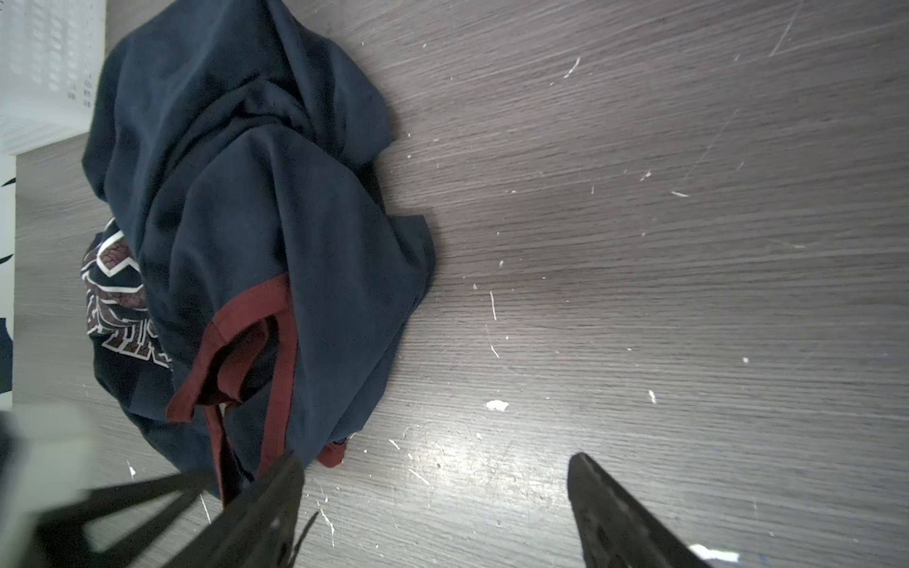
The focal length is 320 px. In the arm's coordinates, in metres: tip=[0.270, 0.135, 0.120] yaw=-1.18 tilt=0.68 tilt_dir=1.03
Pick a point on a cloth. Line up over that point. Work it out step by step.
Cloth: pixel (197, 137)
Going straight down, the gripper lands at: (513, 384)
Error right in the picture ~ -0.182 m
Error up in the picture ~ 0.147 m
Picture right, in the arm's axes = (cos(yaw), sin(yaw)) = (cos(-1.18), sin(-1.18)) = (0.381, -0.925)
Picture up, in the arm's axes = (-sin(yaw), cos(yaw)) = (0.925, 0.381)
Move = error right * picture right + error up * picture up = -0.182 * (0.381, -0.925) + 0.147 * (0.925, 0.381) = (0.067, 0.224) m
Goal = tip + move = (0.270, 0.135) + (0.067, 0.224) = (0.337, 0.359) m
Length of the move = sqrt(0.067**2 + 0.224**2) = 0.234 m
Already lined up (within 0.02 m)? 0.234 >= 0.02, so no
